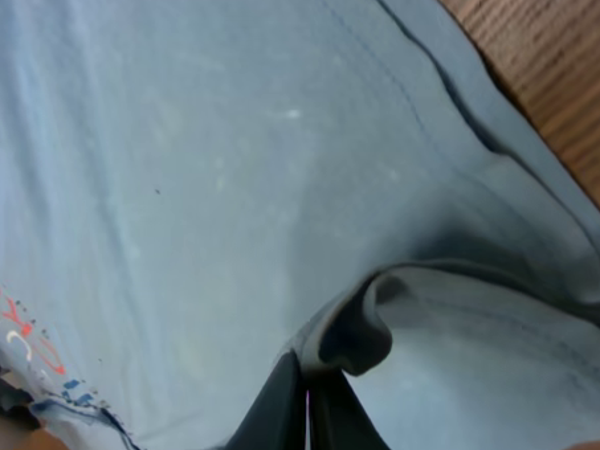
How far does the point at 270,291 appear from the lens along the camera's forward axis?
17.2 cm

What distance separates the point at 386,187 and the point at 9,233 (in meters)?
0.303

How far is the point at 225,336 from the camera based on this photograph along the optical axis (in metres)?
0.210

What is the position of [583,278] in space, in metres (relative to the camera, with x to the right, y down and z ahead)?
(0.067, 0.013, 0.100)

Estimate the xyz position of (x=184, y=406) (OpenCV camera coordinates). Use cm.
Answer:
(-7.6, 12.0, 28.6)

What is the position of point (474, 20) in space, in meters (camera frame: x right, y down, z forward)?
(0.037, -0.043, 0.088)

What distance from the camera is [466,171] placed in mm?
104

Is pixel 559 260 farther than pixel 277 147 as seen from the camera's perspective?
No

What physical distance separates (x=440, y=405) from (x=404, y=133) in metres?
0.101

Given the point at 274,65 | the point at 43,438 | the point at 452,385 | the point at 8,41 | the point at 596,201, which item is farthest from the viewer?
the point at 43,438

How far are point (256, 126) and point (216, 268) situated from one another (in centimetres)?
7.4

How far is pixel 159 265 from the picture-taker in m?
0.212

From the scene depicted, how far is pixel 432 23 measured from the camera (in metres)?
0.093

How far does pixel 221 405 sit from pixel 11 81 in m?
0.203

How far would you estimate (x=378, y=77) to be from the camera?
0.345 ft

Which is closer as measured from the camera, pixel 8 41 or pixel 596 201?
pixel 596 201

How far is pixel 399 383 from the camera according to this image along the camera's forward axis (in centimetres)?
15.8

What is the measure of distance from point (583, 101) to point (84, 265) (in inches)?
10.49

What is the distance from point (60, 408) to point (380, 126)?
558 mm

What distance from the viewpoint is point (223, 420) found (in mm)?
261

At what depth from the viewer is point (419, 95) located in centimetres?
10.1

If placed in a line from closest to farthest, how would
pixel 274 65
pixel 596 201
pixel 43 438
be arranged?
1. pixel 596 201
2. pixel 274 65
3. pixel 43 438
